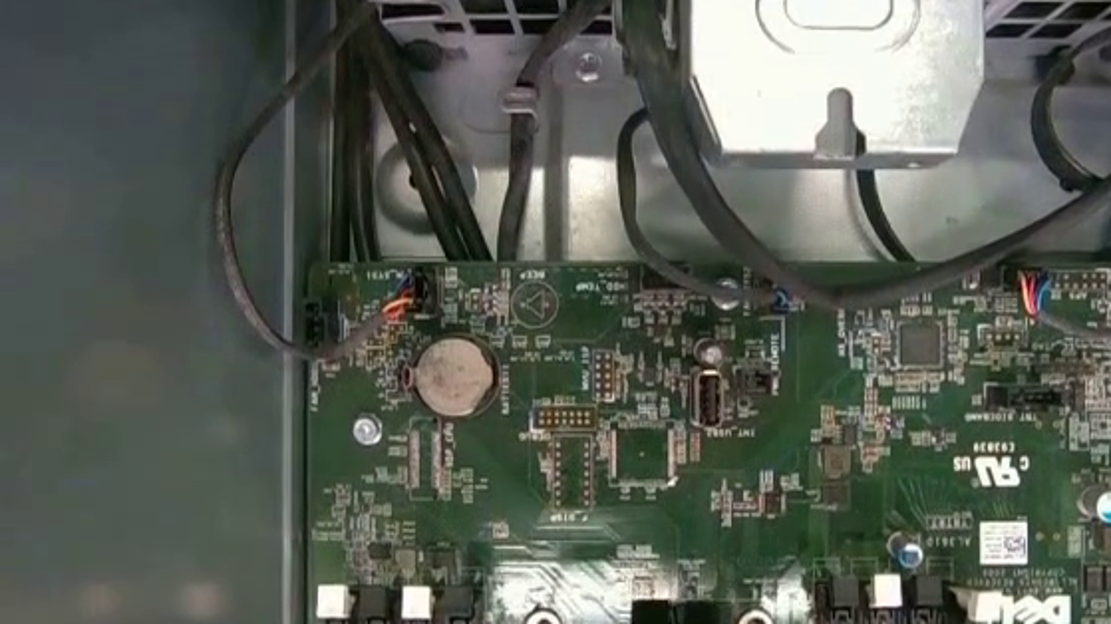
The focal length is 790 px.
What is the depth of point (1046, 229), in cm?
19.7
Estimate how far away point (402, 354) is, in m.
0.208
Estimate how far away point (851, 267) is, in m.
0.209
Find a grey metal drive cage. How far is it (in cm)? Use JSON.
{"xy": [835, 2], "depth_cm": 12.8}
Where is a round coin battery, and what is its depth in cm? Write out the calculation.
Position in the image: (452, 378)
Edges: (426, 345), (486, 406)
Span in pixels = sqrt((486 - 426)**2 + (406 - 345)**2) = 86 px
Real span ~ 2.2 cm
Depth = focal length * real span / span in pixels = 790 * 2.2 / 86 = 20.2 cm
